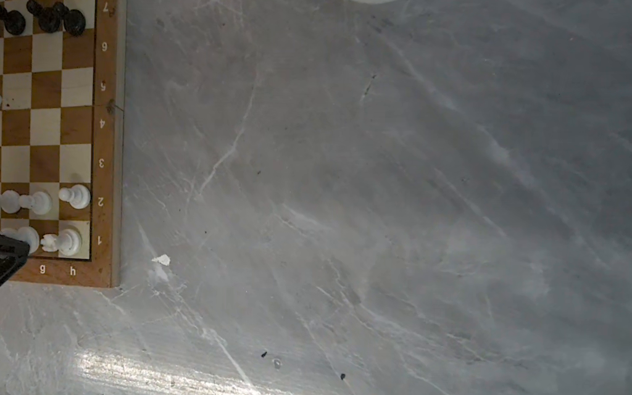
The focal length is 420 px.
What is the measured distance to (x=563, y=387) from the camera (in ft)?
0.884

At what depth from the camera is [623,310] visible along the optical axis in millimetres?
273

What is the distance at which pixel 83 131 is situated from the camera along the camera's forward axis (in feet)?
0.884

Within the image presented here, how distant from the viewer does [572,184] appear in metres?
0.280

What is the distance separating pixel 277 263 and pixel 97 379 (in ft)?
0.520

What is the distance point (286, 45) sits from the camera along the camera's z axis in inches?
11.38

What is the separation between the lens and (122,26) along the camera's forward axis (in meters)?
0.284

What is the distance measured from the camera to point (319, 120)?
0.934ft

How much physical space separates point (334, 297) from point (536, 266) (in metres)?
0.112

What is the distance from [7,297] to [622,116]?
41.3cm

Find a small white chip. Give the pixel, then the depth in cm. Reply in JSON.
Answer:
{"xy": [161, 260], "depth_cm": 27.7}

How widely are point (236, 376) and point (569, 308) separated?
0.197m

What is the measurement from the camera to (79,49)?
27.5cm

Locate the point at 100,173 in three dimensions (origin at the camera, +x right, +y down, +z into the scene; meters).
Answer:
(-0.149, -0.017, 0.267)

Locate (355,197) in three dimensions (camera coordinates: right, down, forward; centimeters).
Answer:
(2.1, 0.1, 28.0)
